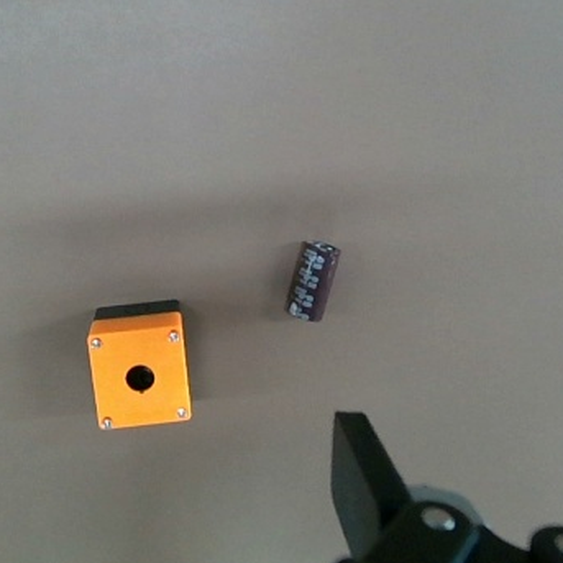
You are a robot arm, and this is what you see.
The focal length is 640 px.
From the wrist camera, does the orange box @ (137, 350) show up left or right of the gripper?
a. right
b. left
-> b
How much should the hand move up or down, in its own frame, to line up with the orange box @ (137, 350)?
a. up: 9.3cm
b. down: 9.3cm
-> b
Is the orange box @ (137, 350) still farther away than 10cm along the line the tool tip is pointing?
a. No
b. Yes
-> b
